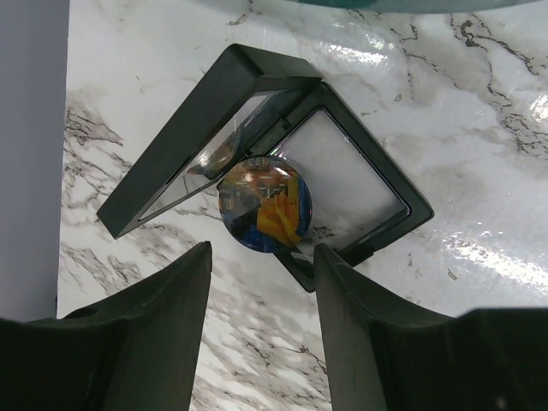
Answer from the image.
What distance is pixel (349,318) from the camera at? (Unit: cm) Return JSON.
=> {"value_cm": 7.4}
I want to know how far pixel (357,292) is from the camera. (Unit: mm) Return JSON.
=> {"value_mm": 90}
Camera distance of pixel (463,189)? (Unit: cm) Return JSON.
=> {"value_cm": 13.4}
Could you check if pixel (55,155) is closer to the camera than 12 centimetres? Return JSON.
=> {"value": false}
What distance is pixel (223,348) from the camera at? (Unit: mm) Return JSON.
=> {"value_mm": 210}
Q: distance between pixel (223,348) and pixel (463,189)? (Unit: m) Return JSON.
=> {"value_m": 0.163}
